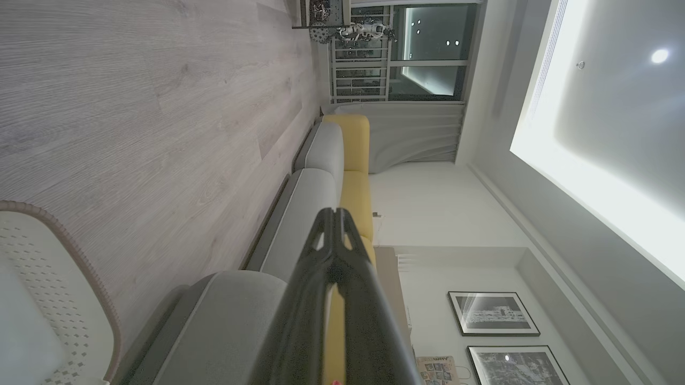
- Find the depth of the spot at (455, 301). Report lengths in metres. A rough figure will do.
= 2.36
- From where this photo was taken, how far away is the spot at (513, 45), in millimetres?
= 3481
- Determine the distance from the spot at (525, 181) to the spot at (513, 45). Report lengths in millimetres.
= 1904
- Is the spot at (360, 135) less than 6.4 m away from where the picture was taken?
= Yes.
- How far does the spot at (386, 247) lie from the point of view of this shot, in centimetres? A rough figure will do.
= 255
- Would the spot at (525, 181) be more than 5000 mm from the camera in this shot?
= No.
